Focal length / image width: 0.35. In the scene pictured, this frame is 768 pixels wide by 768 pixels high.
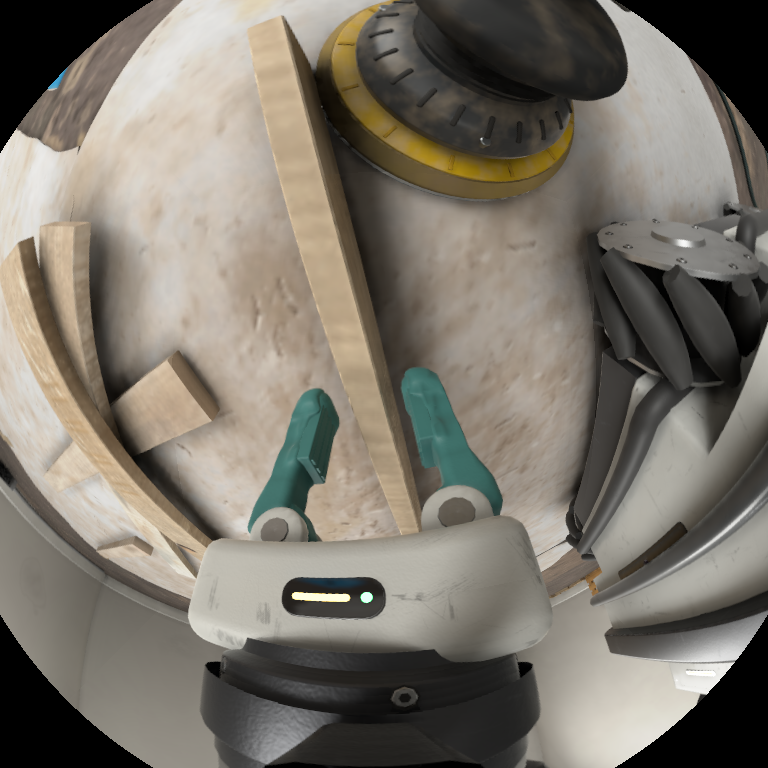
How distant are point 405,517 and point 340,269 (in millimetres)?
163

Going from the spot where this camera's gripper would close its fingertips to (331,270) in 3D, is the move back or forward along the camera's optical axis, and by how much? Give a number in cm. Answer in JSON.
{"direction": "back", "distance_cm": 3.7}

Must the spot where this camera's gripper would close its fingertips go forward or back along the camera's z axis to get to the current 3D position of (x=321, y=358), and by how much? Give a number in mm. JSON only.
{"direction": "forward", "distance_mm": 37}

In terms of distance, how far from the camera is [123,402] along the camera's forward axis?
0.142 m

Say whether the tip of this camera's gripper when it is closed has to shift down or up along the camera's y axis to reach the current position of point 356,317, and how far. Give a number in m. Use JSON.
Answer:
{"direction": "up", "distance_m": 0.031}

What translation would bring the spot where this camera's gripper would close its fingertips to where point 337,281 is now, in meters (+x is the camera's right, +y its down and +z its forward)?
(-0.009, -0.043, -0.035)

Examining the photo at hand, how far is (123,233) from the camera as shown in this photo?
9.4 centimetres

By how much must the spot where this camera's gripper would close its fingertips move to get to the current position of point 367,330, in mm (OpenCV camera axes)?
(0, -28, -17)

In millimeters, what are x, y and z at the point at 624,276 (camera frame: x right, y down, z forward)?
(111, -50, 82)

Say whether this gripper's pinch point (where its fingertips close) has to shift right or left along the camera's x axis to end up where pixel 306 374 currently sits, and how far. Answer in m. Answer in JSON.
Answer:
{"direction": "left", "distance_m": 0.042}

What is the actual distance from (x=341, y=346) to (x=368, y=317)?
0.074 feet

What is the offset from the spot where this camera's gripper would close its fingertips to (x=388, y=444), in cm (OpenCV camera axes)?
(0.9, 2.3, 0.9)

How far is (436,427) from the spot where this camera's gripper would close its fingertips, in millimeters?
44

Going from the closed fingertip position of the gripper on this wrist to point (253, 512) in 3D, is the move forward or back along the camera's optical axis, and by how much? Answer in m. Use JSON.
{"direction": "back", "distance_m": 0.050}

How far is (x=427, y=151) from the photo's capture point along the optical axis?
87 millimetres

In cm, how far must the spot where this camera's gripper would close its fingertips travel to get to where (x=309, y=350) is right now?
5.7

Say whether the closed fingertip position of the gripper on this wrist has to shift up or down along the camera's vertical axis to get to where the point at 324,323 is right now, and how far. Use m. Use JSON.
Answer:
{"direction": "up", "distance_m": 0.030}

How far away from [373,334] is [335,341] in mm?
27

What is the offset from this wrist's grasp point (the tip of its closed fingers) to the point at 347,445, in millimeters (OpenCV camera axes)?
(-21, 39, 77)

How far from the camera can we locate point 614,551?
151 mm
